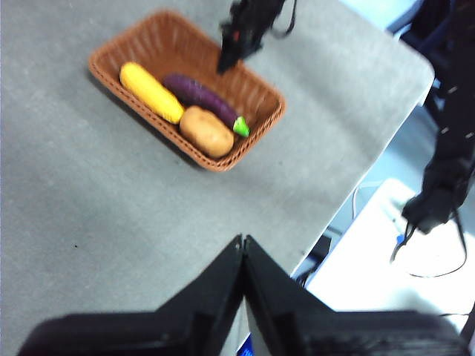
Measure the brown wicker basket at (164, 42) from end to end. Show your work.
Real span ≈ 29.5 cm
Edge pixels: (123, 32), (255, 142)
Apparent span = √((255 - 123)² + (142 - 32)²) = 172 px
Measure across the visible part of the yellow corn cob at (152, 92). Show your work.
Real span ≈ 12.7 cm
Edge pixels: (121, 66), (180, 117)
Apparent span = √((180 - 121)² + (117 - 66)²) = 78 px
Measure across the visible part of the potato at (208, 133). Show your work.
Real span ≈ 9.5 cm
Edge pixels: (184, 112), (228, 151)
Apparent span = √((228 - 184)² + (151 - 112)²) = 59 px
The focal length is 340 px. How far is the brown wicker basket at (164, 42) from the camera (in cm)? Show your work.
Depth = focal length × real span / apparent span = 340 × 29.5 / 172 = 58.3 cm
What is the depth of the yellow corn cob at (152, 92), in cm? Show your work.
Depth = focal length × real span / apparent span = 340 × 12.7 / 78 = 55.4 cm
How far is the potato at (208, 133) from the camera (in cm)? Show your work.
Depth = focal length × real span / apparent span = 340 × 9.5 / 59 = 54.7 cm
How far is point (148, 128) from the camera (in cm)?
57.6
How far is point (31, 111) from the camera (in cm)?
54.6
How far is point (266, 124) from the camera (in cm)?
54.9
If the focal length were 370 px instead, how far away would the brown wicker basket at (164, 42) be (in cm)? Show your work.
Depth = focal length × real span / apparent span = 370 × 29.5 / 172 = 63.5 cm
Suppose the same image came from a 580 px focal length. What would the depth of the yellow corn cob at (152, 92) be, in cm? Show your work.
Depth = focal length × real span / apparent span = 580 × 12.7 / 78 = 94.4 cm
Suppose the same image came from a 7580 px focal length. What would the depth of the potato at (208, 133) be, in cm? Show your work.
Depth = focal length × real span / apparent span = 7580 × 9.5 / 59 = 1220.5 cm
